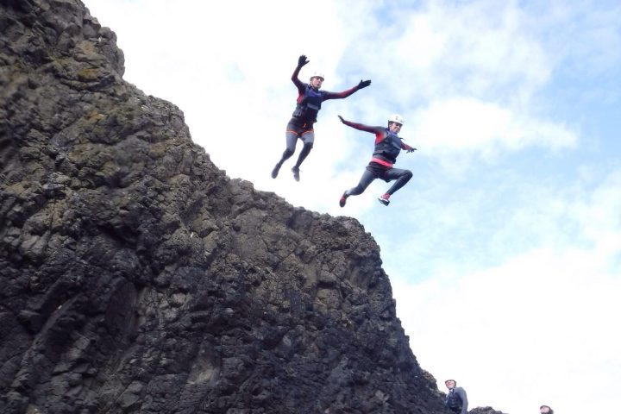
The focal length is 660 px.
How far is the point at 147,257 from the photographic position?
14836 millimetres

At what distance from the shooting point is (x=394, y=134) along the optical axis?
20.2 m

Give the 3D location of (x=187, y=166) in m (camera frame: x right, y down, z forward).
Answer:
(-3.10, -1.03, 16.58)

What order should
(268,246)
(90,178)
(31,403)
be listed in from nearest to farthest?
1. (31,403)
2. (90,178)
3. (268,246)

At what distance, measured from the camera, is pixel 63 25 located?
647 inches

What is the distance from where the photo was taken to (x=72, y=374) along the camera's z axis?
42.8 feet

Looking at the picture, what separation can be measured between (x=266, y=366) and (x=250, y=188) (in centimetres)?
532

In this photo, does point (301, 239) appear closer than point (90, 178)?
No

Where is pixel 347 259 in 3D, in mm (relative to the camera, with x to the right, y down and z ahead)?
(1078, 1534, 19344)

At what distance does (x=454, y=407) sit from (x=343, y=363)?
201 inches

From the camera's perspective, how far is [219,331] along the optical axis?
15.2m

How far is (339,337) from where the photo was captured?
17.6 meters

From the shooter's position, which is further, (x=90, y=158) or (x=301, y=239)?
(x=301, y=239)

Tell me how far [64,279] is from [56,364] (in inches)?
65.9

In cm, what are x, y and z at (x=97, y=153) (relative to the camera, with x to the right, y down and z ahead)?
(-492, -124, 1517)

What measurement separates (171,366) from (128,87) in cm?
719

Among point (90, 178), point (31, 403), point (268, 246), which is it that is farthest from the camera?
point (268, 246)

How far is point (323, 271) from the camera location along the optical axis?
18.7 metres

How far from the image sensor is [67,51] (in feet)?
54.0

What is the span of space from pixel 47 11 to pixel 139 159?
440 cm

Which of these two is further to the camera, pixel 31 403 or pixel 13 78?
pixel 13 78

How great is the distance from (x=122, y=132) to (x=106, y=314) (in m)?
4.53

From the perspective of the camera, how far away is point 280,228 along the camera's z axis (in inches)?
728
